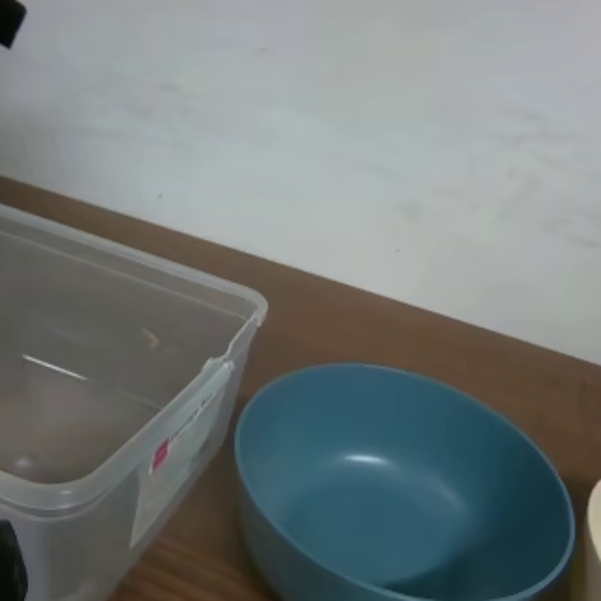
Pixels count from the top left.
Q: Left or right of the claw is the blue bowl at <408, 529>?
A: Right.
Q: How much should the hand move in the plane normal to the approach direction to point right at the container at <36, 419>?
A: Go 6.6 inches to the left and 4.9 inches down.
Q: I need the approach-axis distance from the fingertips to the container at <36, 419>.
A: About 9.2 inches, forward only.
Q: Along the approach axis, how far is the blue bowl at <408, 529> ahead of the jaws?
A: About 7.7 inches along the axis.
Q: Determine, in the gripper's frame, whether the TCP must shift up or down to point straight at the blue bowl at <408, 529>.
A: It's down.
